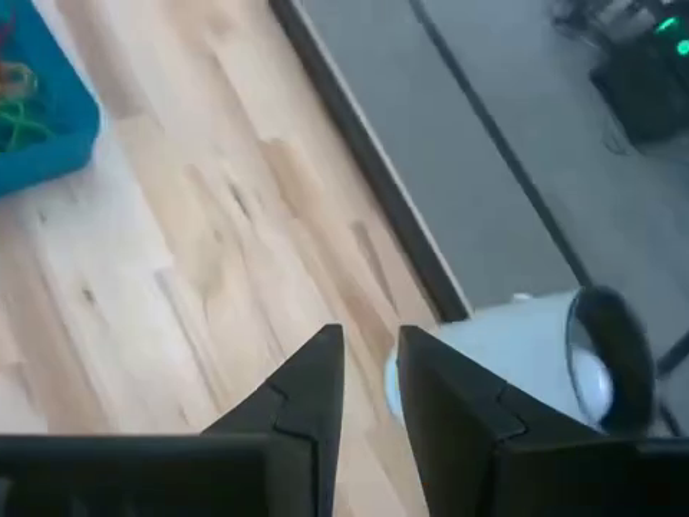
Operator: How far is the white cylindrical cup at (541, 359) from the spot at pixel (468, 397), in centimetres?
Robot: 26.2
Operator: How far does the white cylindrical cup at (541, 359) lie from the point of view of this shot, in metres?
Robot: 0.305
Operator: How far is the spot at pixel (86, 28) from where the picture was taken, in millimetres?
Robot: 438
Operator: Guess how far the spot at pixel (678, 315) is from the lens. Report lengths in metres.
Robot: 2.174
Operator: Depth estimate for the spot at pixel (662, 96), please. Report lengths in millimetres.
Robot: 2312
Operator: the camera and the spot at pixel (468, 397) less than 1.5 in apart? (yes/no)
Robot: no
